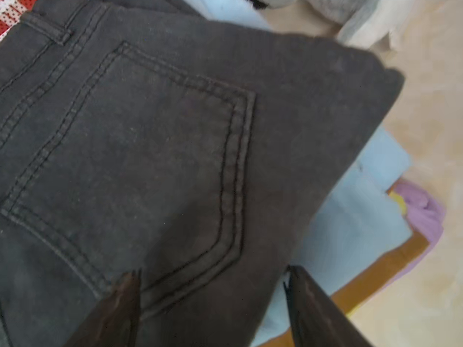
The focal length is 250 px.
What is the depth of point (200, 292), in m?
0.092
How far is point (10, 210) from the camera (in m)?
0.140
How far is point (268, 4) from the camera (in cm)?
36.3
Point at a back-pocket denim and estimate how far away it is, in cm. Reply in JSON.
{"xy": [150, 138], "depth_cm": 12.9}
